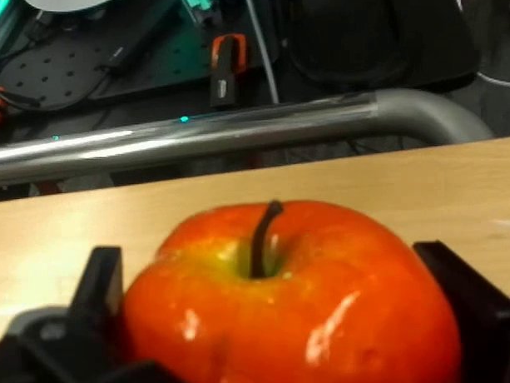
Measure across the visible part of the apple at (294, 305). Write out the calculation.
Physical size ≈ 7.0 cm
Edges: (124, 316), (446, 297)
Size in pixels = √((446 − 124)² + (316 − 297)²) = 323 px
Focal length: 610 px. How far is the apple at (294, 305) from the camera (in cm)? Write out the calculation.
Depth = focal length × physical size / size in pixels = 610 × 7.0 / 323 = 13.2 cm
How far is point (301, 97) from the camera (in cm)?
51.1
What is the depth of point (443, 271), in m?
0.151
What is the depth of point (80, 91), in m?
0.579
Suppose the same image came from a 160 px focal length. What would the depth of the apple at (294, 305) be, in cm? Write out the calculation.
Depth = focal length × physical size / size in pixels = 160 × 7.0 / 323 = 3.5 cm
